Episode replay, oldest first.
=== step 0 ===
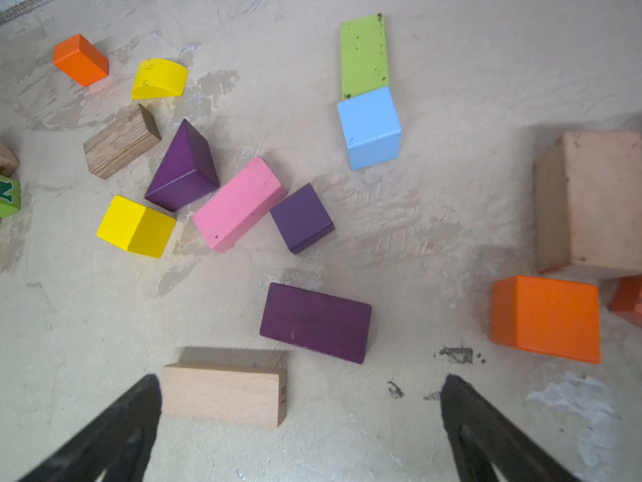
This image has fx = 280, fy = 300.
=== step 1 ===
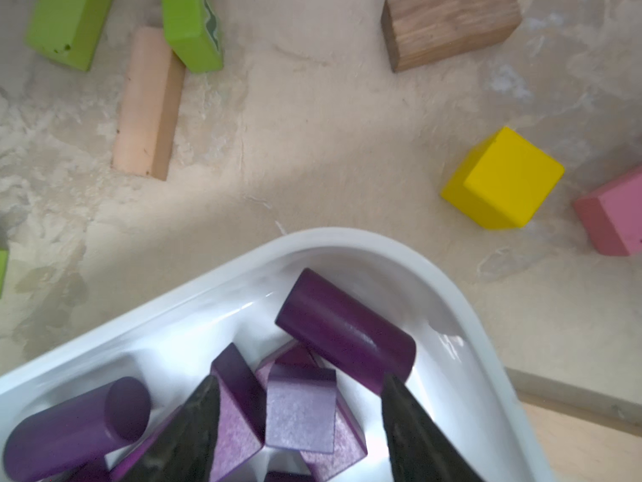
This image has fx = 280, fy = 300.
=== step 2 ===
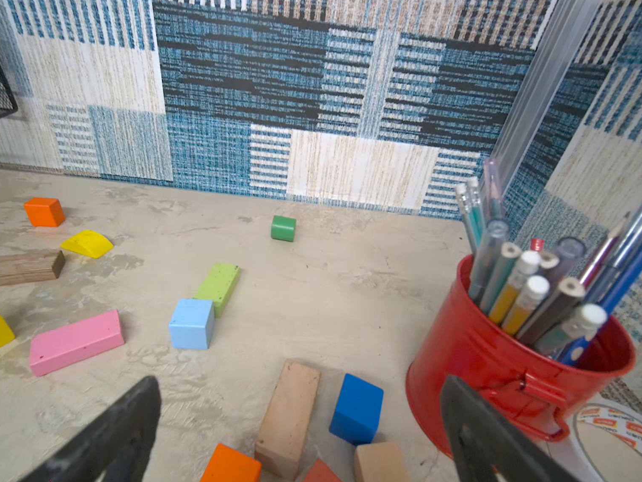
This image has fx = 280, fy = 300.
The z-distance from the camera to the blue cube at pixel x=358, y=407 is 206 millimetres.
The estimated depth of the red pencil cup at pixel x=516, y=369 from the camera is 164 millimetres.
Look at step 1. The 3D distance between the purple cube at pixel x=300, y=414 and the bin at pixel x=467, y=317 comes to 85 millimetres.
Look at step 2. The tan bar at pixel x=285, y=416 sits 194 millimetres from the camera.
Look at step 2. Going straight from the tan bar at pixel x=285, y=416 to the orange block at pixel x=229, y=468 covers 43 millimetres.
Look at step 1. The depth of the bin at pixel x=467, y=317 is 92 millimetres.
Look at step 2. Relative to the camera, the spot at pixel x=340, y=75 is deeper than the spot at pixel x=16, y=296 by 181 millimetres.
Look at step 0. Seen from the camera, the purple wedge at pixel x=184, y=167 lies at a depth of 183 millimetres.
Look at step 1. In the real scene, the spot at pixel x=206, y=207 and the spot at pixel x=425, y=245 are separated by 125 millimetres, point to point.
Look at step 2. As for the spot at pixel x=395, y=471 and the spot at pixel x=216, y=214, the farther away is the spot at pixel x=216, y=214.
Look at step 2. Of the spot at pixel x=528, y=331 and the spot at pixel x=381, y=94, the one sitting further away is the spot at pixel x=381, y=94.
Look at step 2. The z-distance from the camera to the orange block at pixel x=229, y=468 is 166 millimetres.
